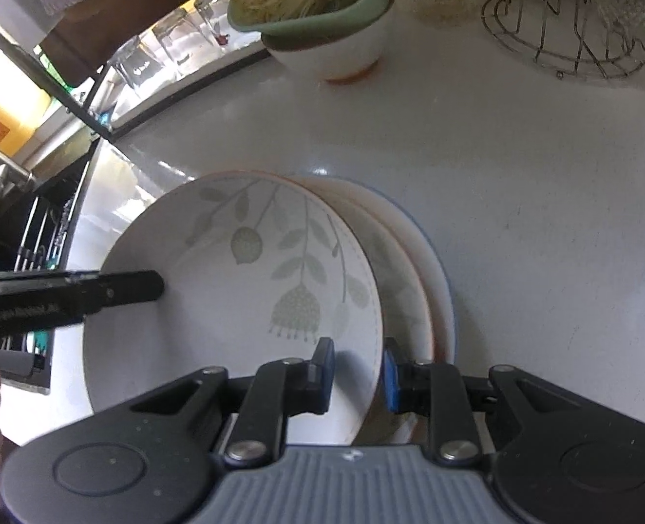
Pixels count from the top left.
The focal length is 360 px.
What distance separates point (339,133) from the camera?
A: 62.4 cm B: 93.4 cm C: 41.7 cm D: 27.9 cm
D: 27.9 cm

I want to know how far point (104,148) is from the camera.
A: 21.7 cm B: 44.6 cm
B: 44.6 cm

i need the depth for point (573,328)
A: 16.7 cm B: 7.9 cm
A: 16.7 cm

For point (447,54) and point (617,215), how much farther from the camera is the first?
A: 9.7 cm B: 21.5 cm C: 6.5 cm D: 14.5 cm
A: 9.7 cm

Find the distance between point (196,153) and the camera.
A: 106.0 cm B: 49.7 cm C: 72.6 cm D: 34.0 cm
D: 34.0 cm

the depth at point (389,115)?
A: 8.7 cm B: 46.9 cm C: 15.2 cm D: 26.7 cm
D: 26.7 cm

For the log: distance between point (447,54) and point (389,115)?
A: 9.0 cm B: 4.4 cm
A: 9.0 cm

